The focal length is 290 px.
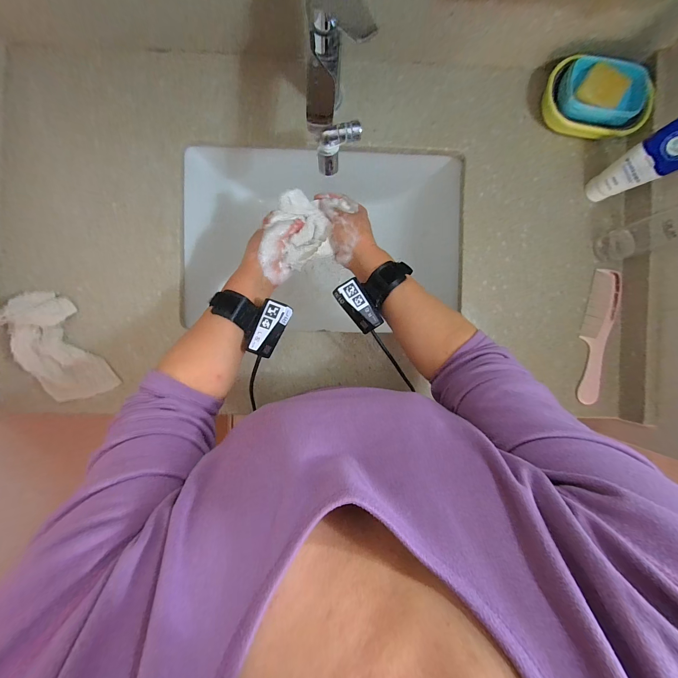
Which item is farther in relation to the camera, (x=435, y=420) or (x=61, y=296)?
(x=61, y=296)

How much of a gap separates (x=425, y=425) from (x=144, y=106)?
61.4cm

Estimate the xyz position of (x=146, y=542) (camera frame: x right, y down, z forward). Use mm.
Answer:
(-99, 105, 151)

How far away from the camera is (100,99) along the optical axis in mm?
463

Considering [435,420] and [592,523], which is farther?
[435,420]

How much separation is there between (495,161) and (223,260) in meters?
0.485

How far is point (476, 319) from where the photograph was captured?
476mm

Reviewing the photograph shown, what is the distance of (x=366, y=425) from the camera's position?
245 millimetres

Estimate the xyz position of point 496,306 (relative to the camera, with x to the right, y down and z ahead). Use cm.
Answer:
(25.6, -5.2, 47.6)

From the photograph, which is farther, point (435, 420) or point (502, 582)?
point (435, 420)

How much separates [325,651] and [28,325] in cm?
54.9

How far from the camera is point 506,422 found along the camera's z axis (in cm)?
22.6

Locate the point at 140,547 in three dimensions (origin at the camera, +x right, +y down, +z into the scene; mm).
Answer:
(-100, 105, 148)

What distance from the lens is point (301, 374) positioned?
46.5 centimetres

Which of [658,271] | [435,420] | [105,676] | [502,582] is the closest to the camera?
[105,676]

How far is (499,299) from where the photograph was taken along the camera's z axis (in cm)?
47.5

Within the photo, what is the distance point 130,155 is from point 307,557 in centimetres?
58.6

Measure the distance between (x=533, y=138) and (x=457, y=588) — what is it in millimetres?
616

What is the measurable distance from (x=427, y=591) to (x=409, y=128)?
56.3 cm

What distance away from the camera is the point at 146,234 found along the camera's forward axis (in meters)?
0.453

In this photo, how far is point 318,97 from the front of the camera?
0.339 meters

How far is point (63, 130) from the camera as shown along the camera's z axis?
459 millimetres

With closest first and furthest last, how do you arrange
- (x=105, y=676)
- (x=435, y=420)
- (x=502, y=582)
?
(x=105, y=676), (x=502, y=582), (x=435, y=420)
